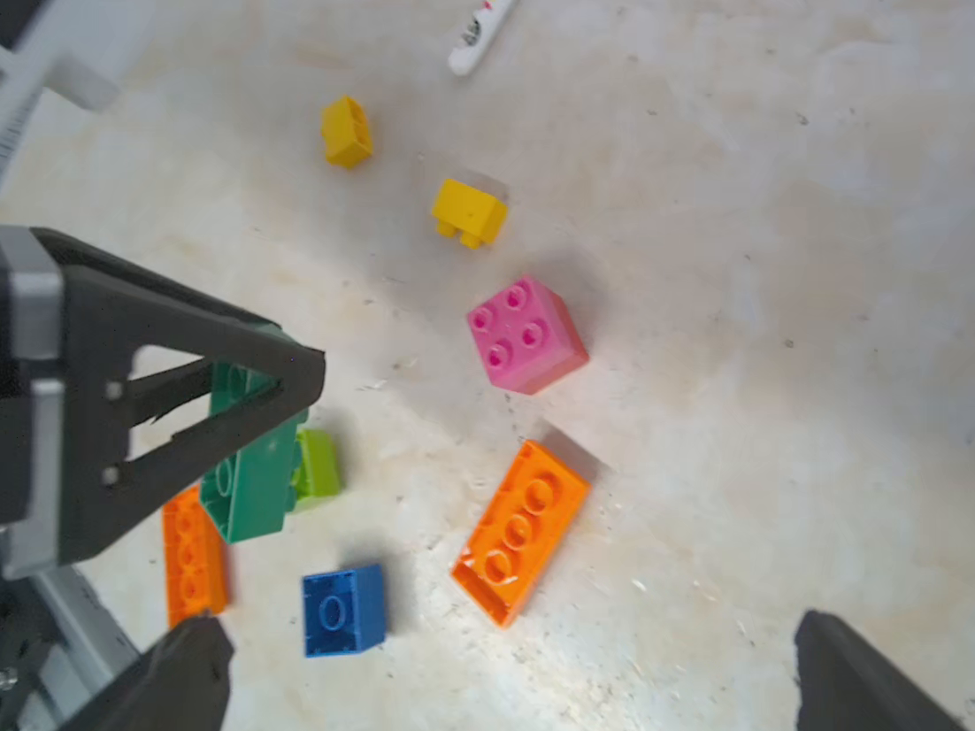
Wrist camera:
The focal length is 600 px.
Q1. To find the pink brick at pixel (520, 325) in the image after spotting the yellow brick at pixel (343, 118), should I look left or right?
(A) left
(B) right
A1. B

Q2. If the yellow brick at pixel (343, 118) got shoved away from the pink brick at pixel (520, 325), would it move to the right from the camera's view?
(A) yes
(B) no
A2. B

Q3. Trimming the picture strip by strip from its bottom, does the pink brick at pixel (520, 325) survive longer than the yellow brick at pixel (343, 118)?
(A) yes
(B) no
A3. B

